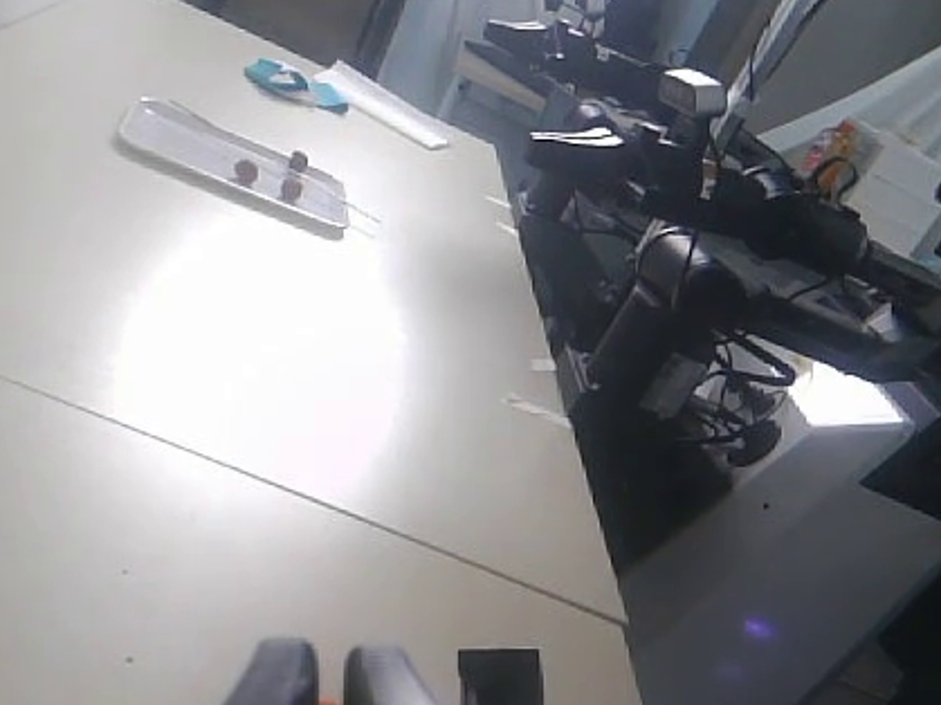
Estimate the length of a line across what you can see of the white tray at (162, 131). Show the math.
Real size ~ 29.3 cm
Edge pixels: (126, 113), (347, 212)
Apparent size = sqrt((347 - 126)**2 + (212 - 113)**2) = 242 px
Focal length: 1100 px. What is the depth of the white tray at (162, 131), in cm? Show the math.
Depth = focal length * real size / apparent size = 1100 * 29.3 / 242 = 133.2 cm
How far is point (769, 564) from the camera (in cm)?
148.9
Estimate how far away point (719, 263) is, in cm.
108.1
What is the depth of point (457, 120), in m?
2.912
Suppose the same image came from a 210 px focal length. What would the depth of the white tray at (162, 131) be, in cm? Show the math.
Depth = focal length * real size / apparent size = 210 * 29.3 / 242 = 25.4 cm
